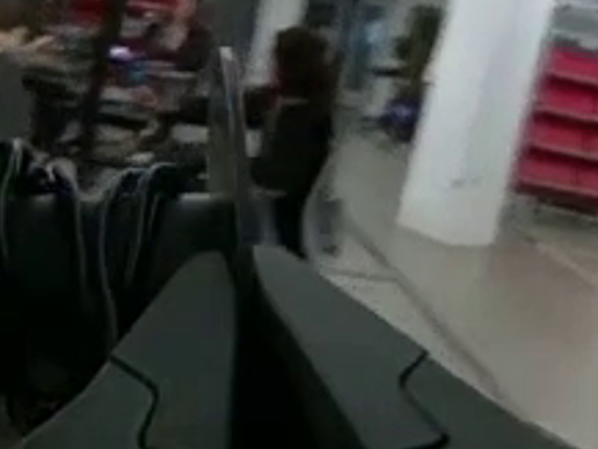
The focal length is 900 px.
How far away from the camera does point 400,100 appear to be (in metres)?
5.496

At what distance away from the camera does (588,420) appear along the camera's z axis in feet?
12.062

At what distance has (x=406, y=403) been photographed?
2.75 inches

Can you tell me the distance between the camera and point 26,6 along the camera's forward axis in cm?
343.8

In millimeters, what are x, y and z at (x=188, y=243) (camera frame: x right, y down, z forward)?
(-15, 2, 117)

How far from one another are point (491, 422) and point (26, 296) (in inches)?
2.72

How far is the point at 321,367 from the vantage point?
7.6 centimetres

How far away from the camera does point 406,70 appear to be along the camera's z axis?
5465mm

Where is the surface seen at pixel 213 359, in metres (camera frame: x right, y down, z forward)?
(-0.007, 0.011, 0.075)

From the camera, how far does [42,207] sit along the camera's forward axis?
118 mm

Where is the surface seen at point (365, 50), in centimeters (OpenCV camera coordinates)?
(38.5, -105.3, 543.5)

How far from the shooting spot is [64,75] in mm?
3327

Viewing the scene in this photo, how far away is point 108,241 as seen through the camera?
0.387 ft

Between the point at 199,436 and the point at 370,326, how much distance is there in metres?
0.025
